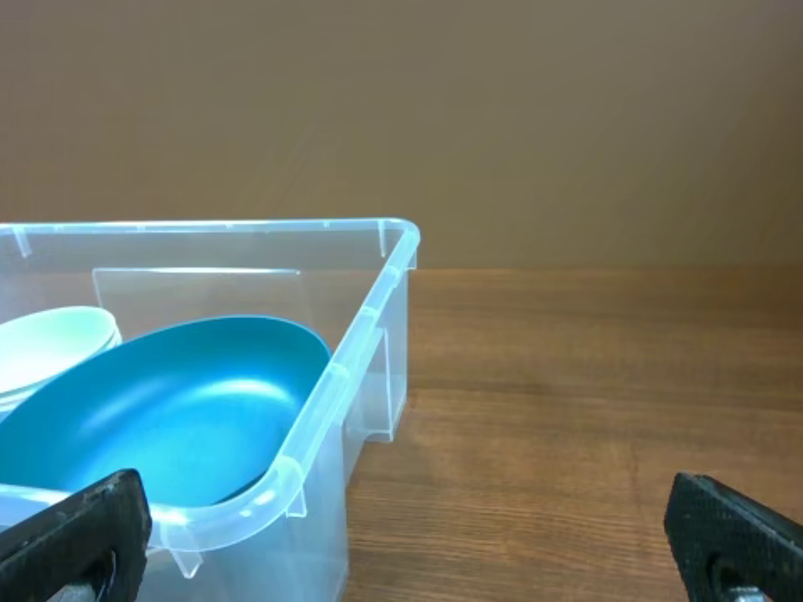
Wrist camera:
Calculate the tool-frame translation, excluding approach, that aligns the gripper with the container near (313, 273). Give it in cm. Go 8.4 centimeters to the left and 8.2 centimeters down.
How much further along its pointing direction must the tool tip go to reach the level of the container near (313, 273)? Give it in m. The container near (313, 273): 0.309 meters.
